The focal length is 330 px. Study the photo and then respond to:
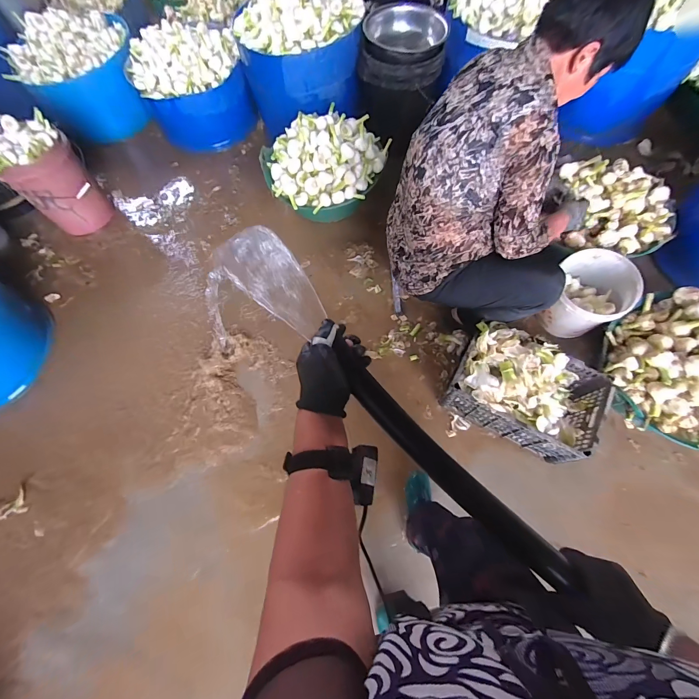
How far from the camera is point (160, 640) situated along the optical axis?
0.997 m

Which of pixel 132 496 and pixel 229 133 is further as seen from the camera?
pixel 229 133

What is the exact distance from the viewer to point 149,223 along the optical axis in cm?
157.3

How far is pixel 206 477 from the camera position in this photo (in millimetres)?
1163

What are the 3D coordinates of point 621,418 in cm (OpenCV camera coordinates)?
(100.5, 25.5, 121.3)

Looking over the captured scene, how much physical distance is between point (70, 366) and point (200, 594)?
1.007 meters

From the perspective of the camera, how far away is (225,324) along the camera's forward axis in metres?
1.349

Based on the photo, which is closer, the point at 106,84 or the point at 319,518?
the point at 319,518

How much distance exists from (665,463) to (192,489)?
66.40 inches

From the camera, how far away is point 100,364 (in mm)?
1330

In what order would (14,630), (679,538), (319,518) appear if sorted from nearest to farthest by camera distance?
(319,518) → (14,630) → (679,538)

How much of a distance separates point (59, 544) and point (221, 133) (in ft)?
6.505

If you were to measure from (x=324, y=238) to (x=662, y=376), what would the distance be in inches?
54.89

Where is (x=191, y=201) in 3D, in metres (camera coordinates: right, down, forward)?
(-0.793, -0.743, 1.649)

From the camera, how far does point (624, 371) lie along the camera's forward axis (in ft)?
3.565

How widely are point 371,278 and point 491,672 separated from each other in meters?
1.372

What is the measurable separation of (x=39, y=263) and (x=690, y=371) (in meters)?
2.516

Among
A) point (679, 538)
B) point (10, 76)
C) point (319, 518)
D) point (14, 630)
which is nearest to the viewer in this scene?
point (319, 518)

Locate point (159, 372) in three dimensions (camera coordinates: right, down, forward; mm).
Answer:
(-761, 90, 1310)

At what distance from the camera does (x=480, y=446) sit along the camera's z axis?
1.193 m

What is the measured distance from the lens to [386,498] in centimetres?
110.5

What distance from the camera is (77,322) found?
1403 mm

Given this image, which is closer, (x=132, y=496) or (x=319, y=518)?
(x=319, y=518)
